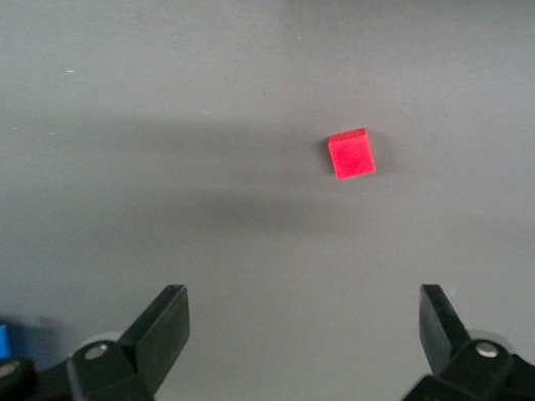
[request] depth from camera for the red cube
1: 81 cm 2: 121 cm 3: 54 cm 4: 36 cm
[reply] 4: 36 cm
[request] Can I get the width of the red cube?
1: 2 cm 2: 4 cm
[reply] 2: 4 cm
